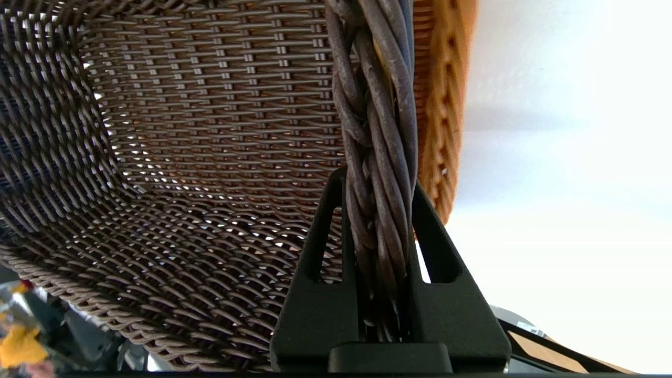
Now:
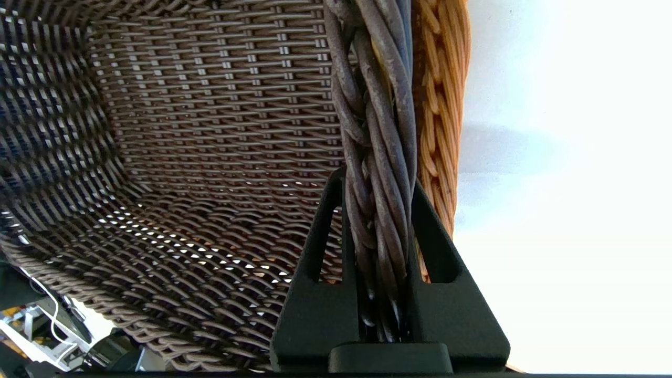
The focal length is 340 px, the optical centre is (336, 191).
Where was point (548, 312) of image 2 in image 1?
[539, 261]
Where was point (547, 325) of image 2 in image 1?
[538, 274]
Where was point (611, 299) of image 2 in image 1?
[594, 247]
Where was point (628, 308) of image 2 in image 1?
[608, 254]
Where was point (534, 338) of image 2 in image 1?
[526, 287]
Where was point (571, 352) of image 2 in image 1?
[559, 298]
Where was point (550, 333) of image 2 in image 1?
[541, 281]
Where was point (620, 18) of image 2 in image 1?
out of view
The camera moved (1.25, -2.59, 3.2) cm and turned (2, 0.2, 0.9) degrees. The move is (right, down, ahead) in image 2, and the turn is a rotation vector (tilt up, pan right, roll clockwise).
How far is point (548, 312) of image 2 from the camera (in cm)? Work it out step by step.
Same point in image 1: (539, 261)
Lens distortion: small
Corrected for the turn = (539, 261) rotated by (-2, -0.2, -0.9) degrees = (540, 270)
Disparity in y = 270 - 312 = -42 px
Pixels from centre = 270 - 191 = 79 px
Depth = (focal length * move down - pixels from centre * move ahead) / disparity = (340 * (-2.59) - 79 * 3.2) / (-42) = (-880.6 - 252.8) / (-42) = -1133.4 / (-42) = 27.0 cm
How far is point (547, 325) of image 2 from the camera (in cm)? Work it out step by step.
Same point in image 1: (538, 274)
Lens distortion: small
Corrected for the turn = (538, 274) rotated by (-2, -0.2, -0.9) degrees = (540, 283)
Disparity in y = 283 - 325 = -42 px
Pixels from centre = 283 - 191 = 92 px
Depth = (focal length * move down - pixels from centre * move ahead) / disparity = (340 * (-2.59) - 92 * 3.2) / (-42) = (-880.6 - 294.4) / (-42) = -1175 / (-42) = 28.0 cm
